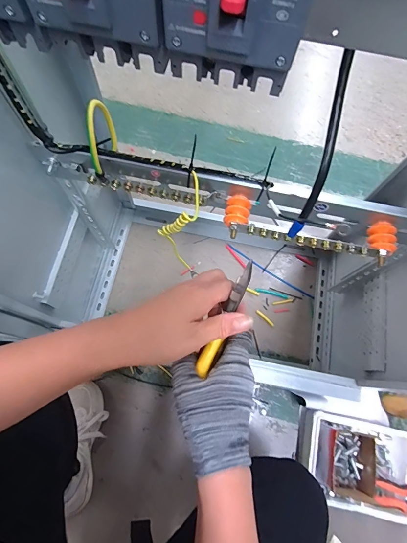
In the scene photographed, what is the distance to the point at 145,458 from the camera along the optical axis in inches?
27.51

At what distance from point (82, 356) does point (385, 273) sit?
542mm

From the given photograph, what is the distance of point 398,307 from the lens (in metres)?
0.530

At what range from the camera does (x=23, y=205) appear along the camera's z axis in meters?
0.526

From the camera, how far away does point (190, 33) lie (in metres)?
0.175

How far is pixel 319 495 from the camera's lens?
473mm

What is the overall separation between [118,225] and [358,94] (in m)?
0.862

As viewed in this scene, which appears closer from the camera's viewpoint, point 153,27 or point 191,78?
point 153,27

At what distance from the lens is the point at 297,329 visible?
799 millimetres

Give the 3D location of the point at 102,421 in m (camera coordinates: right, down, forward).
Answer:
(-0.227, 0.337, 0.705)

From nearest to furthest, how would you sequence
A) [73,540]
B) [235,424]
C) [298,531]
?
[235,424], [298,531], [73,540]

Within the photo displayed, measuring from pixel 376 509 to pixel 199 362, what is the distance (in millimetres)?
634

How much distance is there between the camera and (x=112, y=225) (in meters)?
0.830

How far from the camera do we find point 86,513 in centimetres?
65.4

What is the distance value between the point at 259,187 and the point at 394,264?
0.326m

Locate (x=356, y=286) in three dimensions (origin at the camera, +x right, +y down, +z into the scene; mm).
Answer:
(346, 35, 709)

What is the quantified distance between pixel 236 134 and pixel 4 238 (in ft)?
2.386

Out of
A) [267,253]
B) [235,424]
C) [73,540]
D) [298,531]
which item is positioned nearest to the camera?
[235,424]

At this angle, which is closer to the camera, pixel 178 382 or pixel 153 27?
pixel 153 27

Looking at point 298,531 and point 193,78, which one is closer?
point 298,531

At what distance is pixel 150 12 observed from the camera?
17.0 centimetres

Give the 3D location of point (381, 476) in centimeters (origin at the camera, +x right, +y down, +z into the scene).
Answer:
(38.7, 44.5, 68.3)

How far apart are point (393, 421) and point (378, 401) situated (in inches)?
1.97
